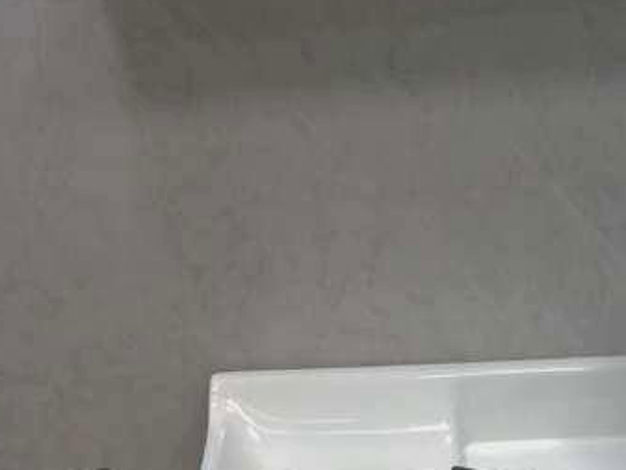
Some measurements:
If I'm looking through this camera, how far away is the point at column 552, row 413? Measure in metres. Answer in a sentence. By my estimate, the point at column 552, row 413 is 0.644 m from the camera.
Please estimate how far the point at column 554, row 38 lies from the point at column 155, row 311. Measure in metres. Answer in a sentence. The point at column 155, row 311 lies at a distance from the point at column 554, row 38 of about 0.398 m.
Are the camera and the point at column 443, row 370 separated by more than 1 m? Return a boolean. false
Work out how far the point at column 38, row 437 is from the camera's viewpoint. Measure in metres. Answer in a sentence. From the viewpoint of this photo, the point at column 38, row 437 is 0.657 m away.
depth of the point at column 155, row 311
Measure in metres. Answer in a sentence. The distance from the camera to the point at column 155, row 311 is 0.640 m.
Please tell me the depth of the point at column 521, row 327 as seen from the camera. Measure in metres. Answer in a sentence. The point at column 521, row 327 appears at a camera distance of 0.661 m.
